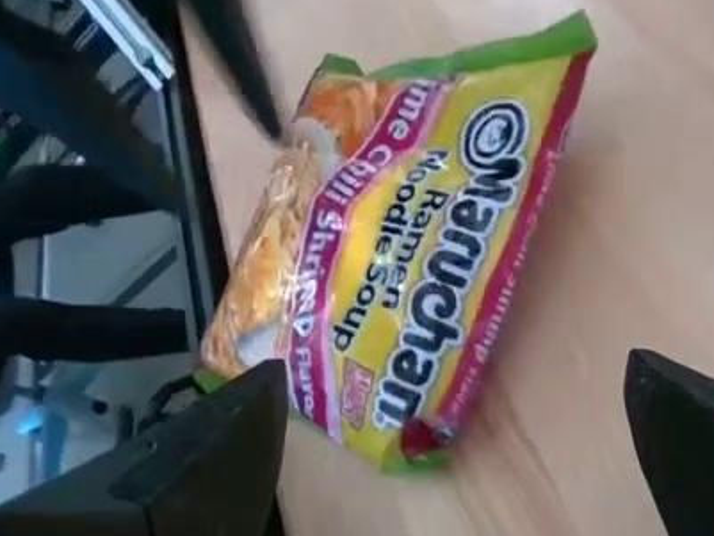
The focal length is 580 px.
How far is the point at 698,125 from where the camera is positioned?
0.529 feet

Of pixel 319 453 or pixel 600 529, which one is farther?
pixel 319 453

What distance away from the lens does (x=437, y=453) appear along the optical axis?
0.567 feet

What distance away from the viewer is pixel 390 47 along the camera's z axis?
0.870 feet

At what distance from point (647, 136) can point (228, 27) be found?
0.124 meters

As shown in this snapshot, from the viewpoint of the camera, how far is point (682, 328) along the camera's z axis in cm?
14.3

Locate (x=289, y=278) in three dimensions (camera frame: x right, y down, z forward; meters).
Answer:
(-0.022, 0.004, 0.193)

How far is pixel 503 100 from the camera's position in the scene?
0.552 ft

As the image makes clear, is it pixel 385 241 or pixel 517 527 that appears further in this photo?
pixel 385 241

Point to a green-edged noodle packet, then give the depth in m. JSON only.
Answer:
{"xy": [399, 250], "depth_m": 0.170}

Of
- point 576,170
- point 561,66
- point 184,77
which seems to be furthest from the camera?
point 184,77

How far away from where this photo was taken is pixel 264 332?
0.195 metres

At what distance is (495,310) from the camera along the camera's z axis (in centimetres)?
15.4

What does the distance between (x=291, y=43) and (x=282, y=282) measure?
0.591 feet

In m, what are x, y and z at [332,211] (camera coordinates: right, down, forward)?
(-0.008, -0.019, 0.191)

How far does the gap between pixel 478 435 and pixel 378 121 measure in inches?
4.17

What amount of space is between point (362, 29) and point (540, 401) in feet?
0.671

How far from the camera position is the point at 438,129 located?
17.9cm
